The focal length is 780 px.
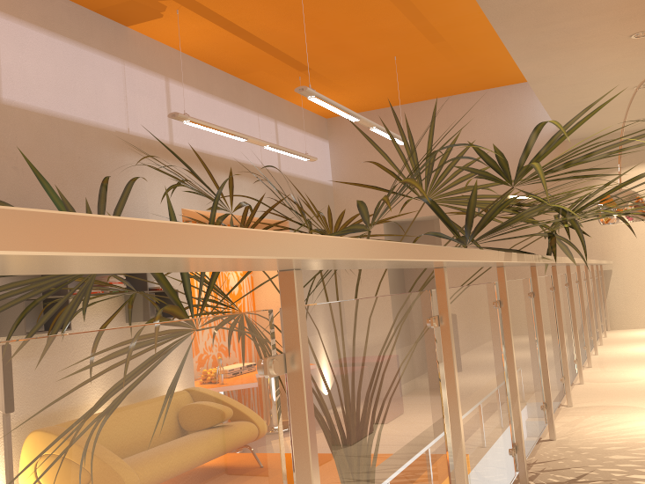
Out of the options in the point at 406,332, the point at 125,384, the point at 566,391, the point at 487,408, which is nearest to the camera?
the point at 125,384

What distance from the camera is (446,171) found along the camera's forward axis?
3901 mm

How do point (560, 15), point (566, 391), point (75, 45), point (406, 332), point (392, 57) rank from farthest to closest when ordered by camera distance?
1. point (392, 57)
2. point (75, 45)
3. point (560, 15)
4. point (566, 391)
5. point (406, 332)

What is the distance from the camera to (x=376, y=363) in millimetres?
1648

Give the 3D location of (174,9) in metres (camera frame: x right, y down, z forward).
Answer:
(-1.35, -2.12, 7.01)

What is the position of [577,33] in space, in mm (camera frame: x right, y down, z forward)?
(1917, -1573, 5924)

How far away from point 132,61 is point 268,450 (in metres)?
6.76

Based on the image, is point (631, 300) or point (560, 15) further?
point (631, 300)

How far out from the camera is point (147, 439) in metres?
0.88

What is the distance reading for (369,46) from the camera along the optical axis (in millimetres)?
8668

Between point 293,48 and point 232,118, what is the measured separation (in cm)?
119

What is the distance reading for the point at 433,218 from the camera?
12.0 metres

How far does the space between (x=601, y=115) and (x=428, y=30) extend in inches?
96.5

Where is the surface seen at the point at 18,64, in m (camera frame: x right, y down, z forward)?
(-2.35, -1.37, 5.91)

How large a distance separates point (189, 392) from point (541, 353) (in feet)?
10.8

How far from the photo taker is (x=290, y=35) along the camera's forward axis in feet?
26.4

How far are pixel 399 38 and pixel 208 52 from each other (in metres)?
2.08

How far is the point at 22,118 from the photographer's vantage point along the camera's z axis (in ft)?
19.4

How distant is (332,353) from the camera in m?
1.42

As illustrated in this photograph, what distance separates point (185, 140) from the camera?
26.6 feet

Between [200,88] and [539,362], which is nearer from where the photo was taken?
[539,362]

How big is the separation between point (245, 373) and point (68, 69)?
5952 mm

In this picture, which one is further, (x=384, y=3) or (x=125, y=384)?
(x=384, y=3)
